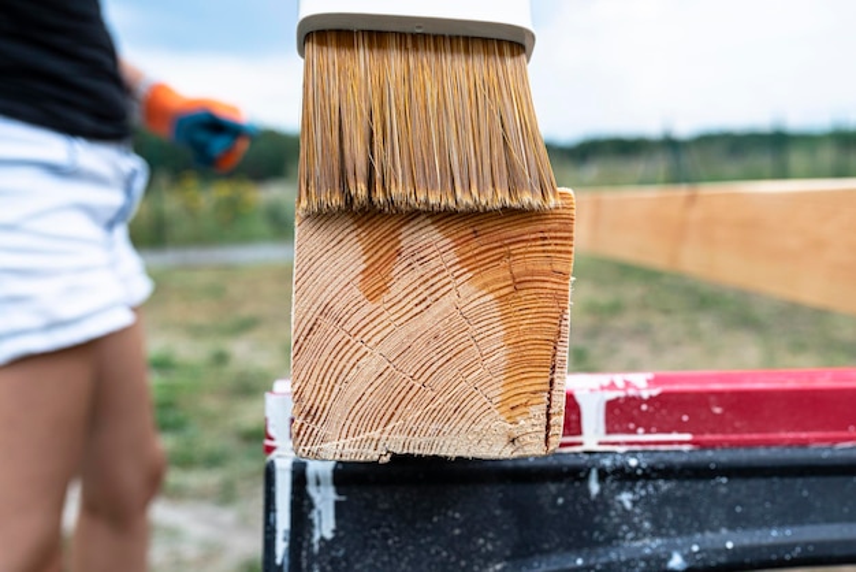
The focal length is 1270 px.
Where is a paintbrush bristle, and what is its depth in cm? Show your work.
Position in the image: (420, 126)
Opposite edges: (302, 112), (543, 143)
Span in the image = √((543 - 302)² + (143 - 112)²) = 243 px
True span ≈ 7.8 cm
Depth = focal length · true span / span in the image = 1270 · 7.8 / 243 = 40.8 cm
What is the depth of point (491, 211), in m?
0.411
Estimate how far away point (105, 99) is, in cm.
58.6
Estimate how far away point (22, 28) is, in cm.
54.4
